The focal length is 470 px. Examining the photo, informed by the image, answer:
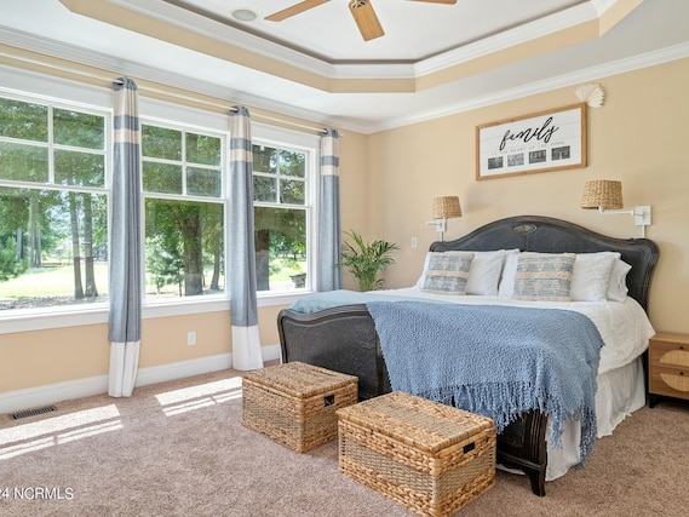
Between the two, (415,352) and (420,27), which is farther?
(420,27)

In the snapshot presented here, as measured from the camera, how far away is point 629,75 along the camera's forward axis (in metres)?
3.70

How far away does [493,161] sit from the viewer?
4.53 meters

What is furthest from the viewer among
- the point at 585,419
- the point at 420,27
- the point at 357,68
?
the point at 357,68

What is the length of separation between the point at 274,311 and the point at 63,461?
8.42 feet

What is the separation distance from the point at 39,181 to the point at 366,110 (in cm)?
311

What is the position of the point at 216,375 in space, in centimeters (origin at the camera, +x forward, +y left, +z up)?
(421, 115, -105)

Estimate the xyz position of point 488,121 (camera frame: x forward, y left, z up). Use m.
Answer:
(4.57, -1.42, 1.34)

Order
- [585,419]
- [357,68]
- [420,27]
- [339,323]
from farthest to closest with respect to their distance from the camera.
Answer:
1. [357,68]
2. [420,27]
3. [339,323]
4. [585,419]

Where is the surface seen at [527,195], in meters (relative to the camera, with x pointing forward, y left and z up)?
(4.31, -1.70, 0.58)

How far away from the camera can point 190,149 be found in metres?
4.32

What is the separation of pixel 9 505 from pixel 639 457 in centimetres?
306

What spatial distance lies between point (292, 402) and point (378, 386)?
55 cm

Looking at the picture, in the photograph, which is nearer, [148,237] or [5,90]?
[5,90]

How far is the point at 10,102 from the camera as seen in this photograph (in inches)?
133

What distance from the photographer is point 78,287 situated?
372cm

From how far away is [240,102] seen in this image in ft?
14.9

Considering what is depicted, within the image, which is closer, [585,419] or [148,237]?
[585,419]

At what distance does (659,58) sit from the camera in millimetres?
3525

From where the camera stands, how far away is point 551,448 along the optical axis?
2.17 m

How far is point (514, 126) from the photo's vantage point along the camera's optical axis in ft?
14.3

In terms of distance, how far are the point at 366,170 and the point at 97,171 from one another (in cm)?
303

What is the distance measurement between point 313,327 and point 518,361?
4.98 ft
